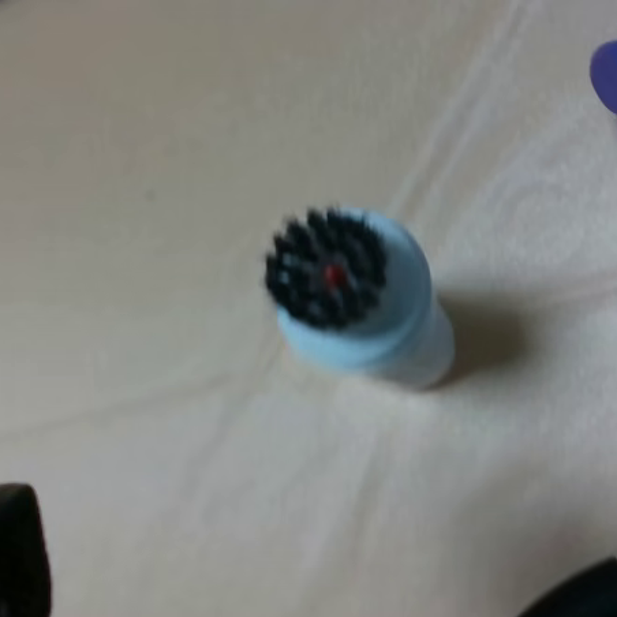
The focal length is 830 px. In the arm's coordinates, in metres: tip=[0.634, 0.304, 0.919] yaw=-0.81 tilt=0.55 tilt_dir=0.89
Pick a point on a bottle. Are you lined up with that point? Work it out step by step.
Bottle: pixel (392, 336)
Going straight down, the gripper lands at: (397, 482)
Error right in the image ≈ 0.002 m
Error up in the image ≈ 0.038 m
Image right, in the arm's axes = (cos(yaw), sin(yaw)) = (cos(-0.81), sin(-0.81)) = (0.689, -0.724)
Image up, in the arm's axes = (-sin(yaw), cos(yaw)) = (0.724, 0.689)
Move = error right * image right + error up * image up = 0.002 * (0.689, -0.724) + 0.038 * (0.724, 0.689) = (0.029, 0.025) m
Target = tip + move = (0.634, 0.304) + (0.029, 0.025) = (0.663, 0.329) m
Length of the move = sqrt(0.029^2 + 0.025^2) = 0.038 m
Lined up (within 0.02 m)? 0.038 >= 0.02, so no
